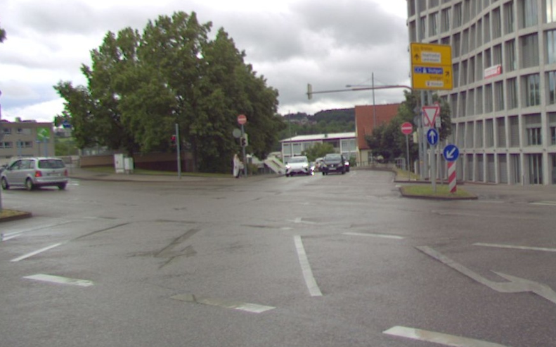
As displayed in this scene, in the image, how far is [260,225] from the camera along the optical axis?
1480 cm

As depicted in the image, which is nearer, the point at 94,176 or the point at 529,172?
the point at 94,176

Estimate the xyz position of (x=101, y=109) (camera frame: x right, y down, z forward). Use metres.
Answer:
(-13.69, -4.99, 54.15)

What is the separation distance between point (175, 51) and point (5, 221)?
101 feet

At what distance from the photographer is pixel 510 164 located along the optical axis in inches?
2343

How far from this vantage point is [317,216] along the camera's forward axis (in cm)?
1611

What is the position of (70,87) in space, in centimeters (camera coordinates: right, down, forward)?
(-1515, -630, 5121)

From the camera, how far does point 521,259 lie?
28.2 feet

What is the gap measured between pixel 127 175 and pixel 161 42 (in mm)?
9630

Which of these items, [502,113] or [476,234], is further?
[502,113]

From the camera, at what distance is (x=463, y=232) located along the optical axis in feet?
38.6

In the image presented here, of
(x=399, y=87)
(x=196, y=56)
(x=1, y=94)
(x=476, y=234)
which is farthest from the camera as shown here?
(x=196, y=56)

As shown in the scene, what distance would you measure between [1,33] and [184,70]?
28846 millimetres

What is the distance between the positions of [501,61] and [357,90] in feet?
95.7

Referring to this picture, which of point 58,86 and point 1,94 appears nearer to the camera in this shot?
point 1,94

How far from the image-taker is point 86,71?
54.9 meters

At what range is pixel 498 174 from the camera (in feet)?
204

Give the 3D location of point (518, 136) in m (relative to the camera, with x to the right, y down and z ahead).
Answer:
(23.11, -3.47, 58.08)

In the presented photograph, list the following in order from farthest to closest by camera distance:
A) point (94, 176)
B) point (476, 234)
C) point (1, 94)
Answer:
point (94, 176) > point (1, 94) > point (476, 234)

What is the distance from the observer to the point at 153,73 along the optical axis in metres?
45.7

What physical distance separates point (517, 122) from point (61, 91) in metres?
39.6

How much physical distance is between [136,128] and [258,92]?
11140mm

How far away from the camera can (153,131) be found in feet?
155
